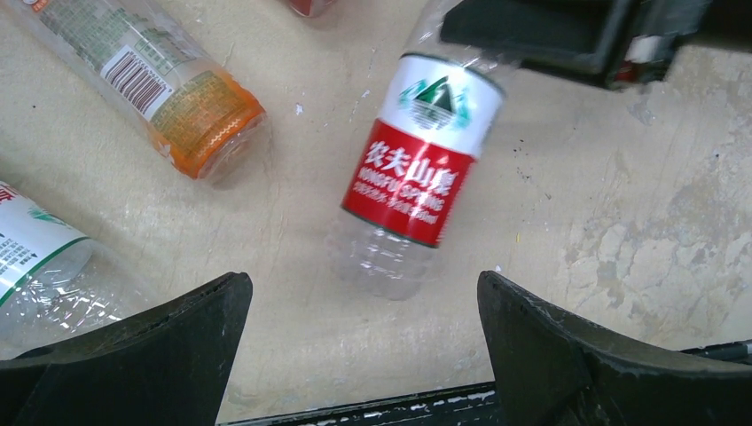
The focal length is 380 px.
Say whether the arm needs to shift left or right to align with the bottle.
right

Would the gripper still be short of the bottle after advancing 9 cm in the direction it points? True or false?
false

